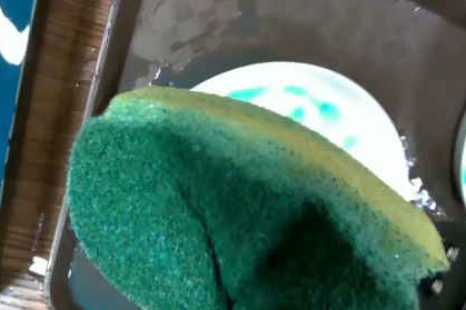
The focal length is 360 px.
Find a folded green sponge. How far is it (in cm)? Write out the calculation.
Position in the image: (235, 222)
Opposite edges: (81, 243), (440, 243)
Span in pixels = 440 - 81 = 359 px
True span ≈ 7.0 cm
Depth = focal length × true span / span in pixels = 360 × 7.0 / 359 = 7.0 cm
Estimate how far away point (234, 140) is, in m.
0.067
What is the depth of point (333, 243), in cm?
6.5
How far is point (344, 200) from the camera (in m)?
0.064
